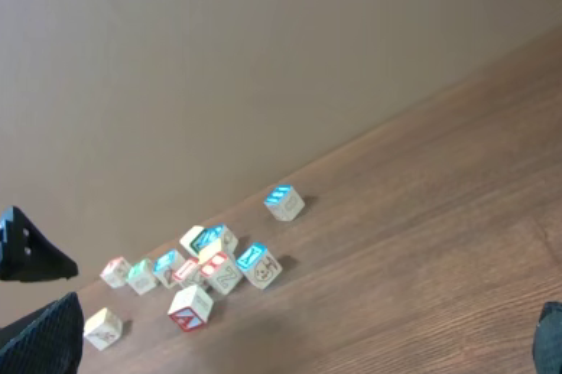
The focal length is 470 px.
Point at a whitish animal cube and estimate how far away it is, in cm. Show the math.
Pixel: (189, 309)
Edges: (176, 323), (205, 293)
Apparent size = √((205 - 176)² + (323 - 293)²) = 42 px
Real size ≈ 4.0 cm
Depth = focal length × real size / apparent size = 470 × 4.0 / 42 = 44.8 cm
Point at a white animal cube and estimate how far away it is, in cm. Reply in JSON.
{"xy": [103, 328], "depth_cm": 54.1}
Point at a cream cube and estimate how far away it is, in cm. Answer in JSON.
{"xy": [116, 270], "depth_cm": 66.5}
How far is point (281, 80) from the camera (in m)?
0.606
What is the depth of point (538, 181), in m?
0.370
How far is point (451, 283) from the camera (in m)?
0.336
